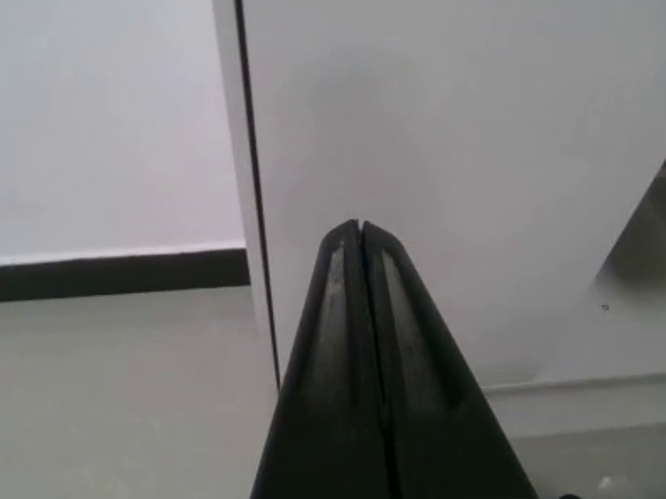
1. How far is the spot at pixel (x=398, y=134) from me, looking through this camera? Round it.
It's about 0.26 metres away.
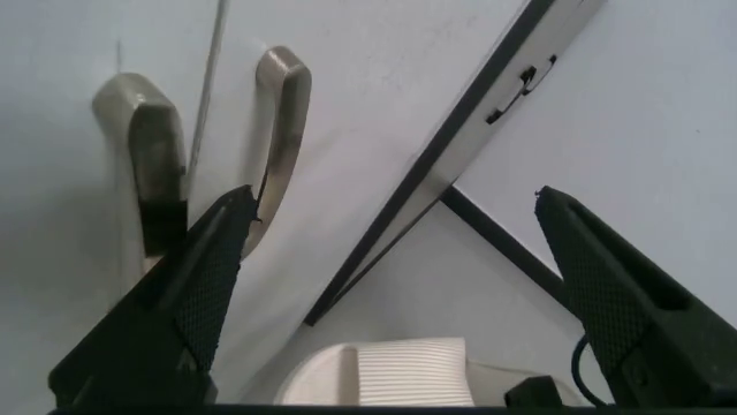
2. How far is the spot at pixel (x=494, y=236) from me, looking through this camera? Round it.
It's about 1.12 metres away.
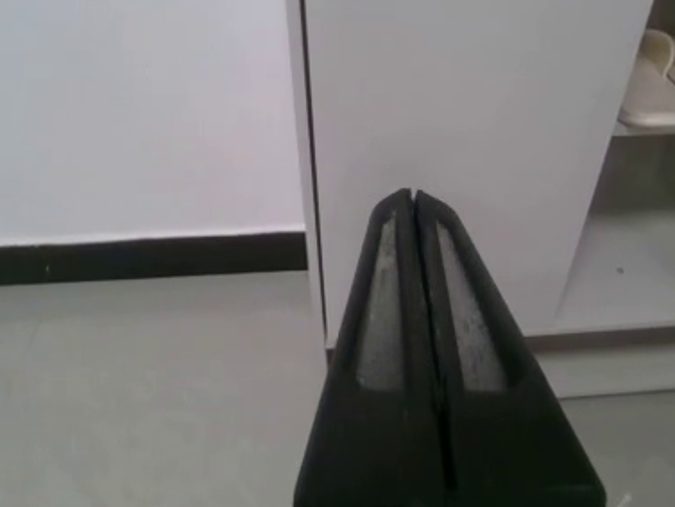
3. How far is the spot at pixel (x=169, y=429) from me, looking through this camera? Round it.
It's about 0.64 metres away.
